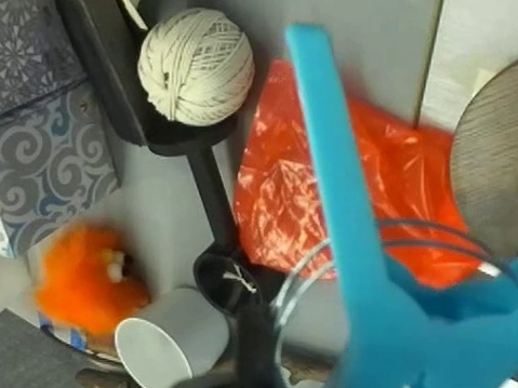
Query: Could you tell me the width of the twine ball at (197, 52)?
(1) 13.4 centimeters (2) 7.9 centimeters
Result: (2) 7.9 centimeters
